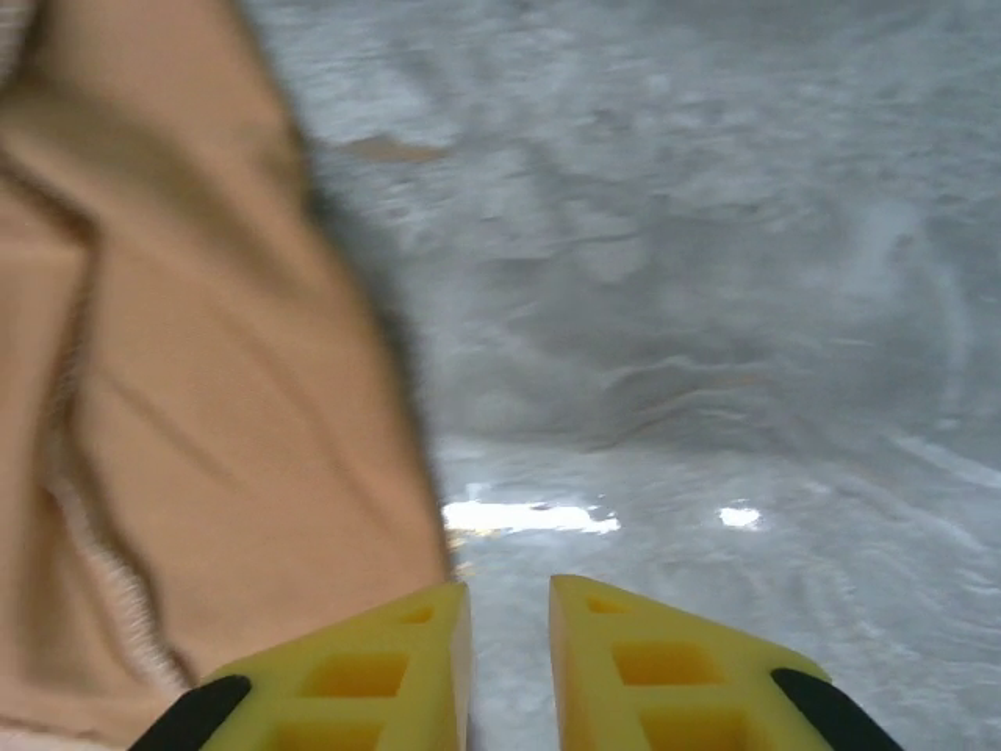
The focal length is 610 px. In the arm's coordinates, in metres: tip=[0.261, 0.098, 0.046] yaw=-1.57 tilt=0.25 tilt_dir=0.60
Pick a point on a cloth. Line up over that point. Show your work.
Cloth: at (216, 492)
Where the gripper would land: (532, 507)
Gap right in the image ≈ -0.069 m
Gap up in the image ≈ 0.002 m
Image right, in the arm's axes = (cos(yaw), sin(yaw)) = (cos(-1.57), sin(-1.57)) = (0.001, -1.000)
Image up, in the arm's axes = (-sin(yaw), cos(yaw)) = (1.000, 0.001)
Move = gap right * image right + gap up * image up = -0.069 * (0.001, -1.000) + 0.002 * (1.000, 0.001) = (0.002, 0.069) m
Target = tip + move = (0.261, 0.098) + (0.002, 0.069) = (0.263, 0.167) m
Length of the move = sqrt(0.002^2 + 0.069^2) = 0.069 m
Lined up before moving (within 0.02 m)? 0.069 >= 0.02, so no
